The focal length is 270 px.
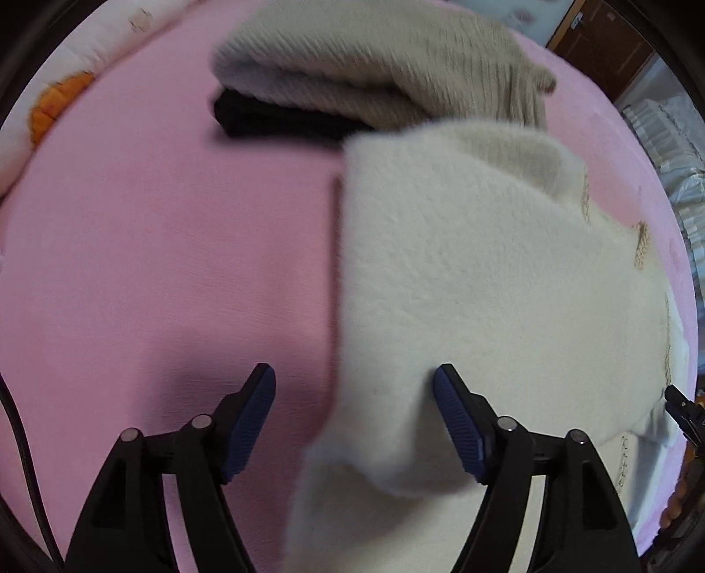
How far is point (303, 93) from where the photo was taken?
13.9 cm

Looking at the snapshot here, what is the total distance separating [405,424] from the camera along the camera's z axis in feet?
0.334

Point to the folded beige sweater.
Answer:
[375, 57]

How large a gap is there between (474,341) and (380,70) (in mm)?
156

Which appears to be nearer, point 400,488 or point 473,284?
point 400,488

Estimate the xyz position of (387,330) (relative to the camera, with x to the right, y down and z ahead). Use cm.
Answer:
(1.6, 1.3, 11.2)

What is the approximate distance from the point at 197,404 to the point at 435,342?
11.7 cm

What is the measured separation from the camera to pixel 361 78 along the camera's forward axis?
0.127 meters

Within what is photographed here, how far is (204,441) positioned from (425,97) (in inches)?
7.90

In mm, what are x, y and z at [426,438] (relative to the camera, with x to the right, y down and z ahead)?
(33, 59, 100)

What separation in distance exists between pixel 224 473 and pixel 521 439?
0.084m

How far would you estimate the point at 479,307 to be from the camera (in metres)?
0.119

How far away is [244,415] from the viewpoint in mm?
76

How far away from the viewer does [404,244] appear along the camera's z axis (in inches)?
4.67

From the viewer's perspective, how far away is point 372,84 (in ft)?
0.435

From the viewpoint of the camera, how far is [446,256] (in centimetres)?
11.9

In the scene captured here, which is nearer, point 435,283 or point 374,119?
point 435,283
